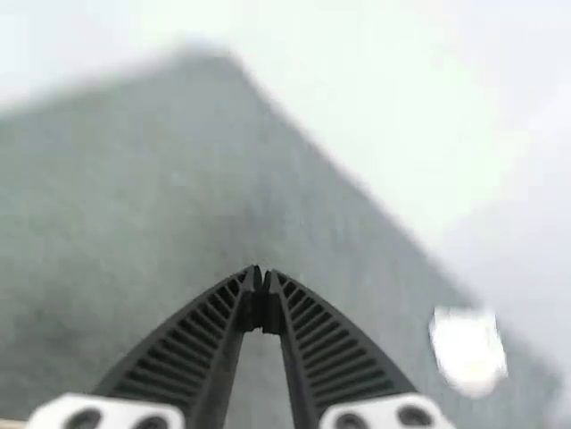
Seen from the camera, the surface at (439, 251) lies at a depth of 47.7 cm.
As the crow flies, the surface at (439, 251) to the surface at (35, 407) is 42.1 cm.
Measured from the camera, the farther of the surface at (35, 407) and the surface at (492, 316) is the surface at (492, 316).
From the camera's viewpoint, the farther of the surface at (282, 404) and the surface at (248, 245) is the surface at (248, 245).
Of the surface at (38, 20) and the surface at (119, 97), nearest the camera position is the surface at (38, 20).
